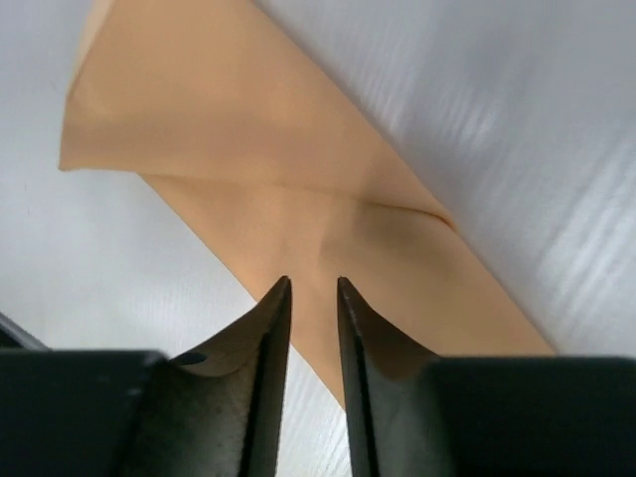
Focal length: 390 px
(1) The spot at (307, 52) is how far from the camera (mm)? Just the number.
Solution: 163
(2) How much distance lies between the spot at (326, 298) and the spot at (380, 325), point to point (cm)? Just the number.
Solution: 8.5
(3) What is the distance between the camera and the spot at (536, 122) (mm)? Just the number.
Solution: 136
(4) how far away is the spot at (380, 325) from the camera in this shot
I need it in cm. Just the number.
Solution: 9.5
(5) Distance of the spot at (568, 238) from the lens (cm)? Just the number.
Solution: 14.2
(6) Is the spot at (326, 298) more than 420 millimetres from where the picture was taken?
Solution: No.
